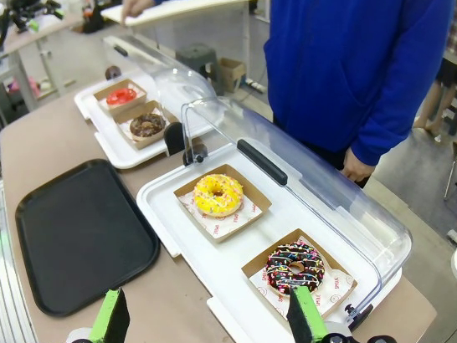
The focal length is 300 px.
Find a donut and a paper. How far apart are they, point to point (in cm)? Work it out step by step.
Donut: pixel (298, 253), depth ≈ 46.5 cm
Paper: pixel (218, 227), depth ≈ 54.6 cm
Gap across the image ≈ 13.2 cm
Depth gap = 54.6 - 46.5 = 8.1 cm
Straight-line distance = sqrt(gap across the image^2 + depth gap^2) = sqrt(13.2^2 + 8.1^2) = 15.5 cm
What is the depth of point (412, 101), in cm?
48.9
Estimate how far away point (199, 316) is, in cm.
44.7
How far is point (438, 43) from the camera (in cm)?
39.6
